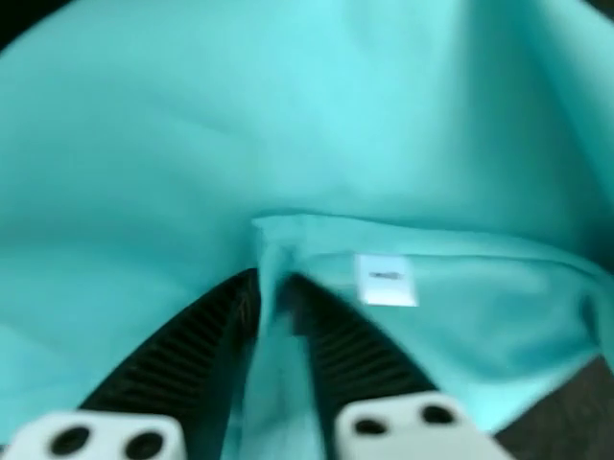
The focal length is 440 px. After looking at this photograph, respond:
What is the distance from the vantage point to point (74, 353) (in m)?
0.137

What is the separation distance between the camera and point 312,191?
0.137 m

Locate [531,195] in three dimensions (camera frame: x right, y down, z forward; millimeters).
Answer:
(76, -10, 142)

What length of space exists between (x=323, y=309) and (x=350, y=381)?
2.6 centimetres

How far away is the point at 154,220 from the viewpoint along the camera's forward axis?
0.436ft

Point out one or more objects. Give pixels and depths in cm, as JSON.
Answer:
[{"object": "white label", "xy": [387, 281], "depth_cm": 14.1}]

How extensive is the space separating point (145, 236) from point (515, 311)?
122mm

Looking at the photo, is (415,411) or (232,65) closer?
(415,411)

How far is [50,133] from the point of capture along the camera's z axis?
12.1cm

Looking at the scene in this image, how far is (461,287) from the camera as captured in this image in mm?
143

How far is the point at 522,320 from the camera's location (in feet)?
0.477

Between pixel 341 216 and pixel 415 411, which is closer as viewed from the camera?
pixel 415 411

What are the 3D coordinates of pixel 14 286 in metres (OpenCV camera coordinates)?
(-0.086, 0.019, 0.133)

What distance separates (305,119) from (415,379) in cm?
7.8

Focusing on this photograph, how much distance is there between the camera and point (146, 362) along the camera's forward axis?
0.091 meters

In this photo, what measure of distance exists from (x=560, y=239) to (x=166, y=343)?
12.8 cm

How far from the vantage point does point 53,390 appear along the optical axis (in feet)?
0.455
